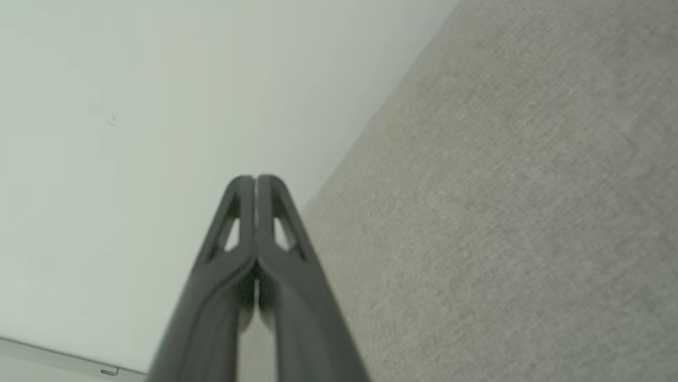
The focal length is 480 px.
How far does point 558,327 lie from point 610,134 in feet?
0.270

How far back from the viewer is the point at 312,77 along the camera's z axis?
2.007 ft

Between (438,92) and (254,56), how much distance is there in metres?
0.311

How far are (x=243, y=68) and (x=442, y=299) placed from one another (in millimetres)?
432

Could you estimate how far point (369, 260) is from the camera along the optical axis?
342mm

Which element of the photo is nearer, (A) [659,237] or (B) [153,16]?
(A) [659,237]

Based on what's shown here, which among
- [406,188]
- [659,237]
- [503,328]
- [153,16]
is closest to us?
[659,237]

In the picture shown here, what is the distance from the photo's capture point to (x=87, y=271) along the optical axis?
0.806 meters

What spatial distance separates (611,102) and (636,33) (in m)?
0.033

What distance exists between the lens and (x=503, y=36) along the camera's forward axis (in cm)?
30.6

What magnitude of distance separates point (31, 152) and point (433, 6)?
600mm

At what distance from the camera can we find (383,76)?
619 mm

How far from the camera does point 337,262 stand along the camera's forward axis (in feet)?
1.266

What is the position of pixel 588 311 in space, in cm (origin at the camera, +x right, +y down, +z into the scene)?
(9.3, 4.5, 19.8)

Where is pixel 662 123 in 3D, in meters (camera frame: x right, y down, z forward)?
(0.121, -0.026, 0.198)

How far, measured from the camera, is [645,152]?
199mm

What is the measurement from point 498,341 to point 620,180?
0.084 metres

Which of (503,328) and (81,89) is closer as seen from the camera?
(503,328)

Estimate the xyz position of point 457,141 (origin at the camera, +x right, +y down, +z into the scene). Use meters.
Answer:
(0.071, -0.031, 0.305)

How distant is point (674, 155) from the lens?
0.623ft

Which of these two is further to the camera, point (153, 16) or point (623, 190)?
point (153, 16)

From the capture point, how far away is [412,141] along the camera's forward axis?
0.356 meters

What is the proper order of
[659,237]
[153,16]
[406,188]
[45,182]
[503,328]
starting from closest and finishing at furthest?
[659,237] → [503,328] → [406,188] → [153,16] → [45,182]
